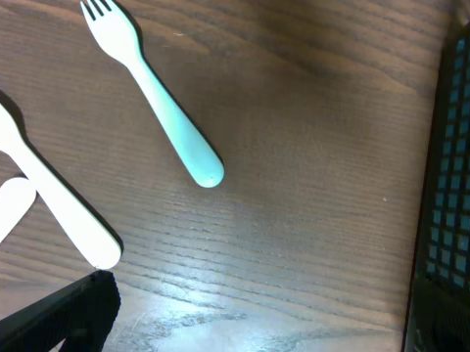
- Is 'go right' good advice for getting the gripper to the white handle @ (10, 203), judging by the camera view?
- No.
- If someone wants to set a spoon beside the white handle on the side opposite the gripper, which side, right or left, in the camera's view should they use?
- Left.
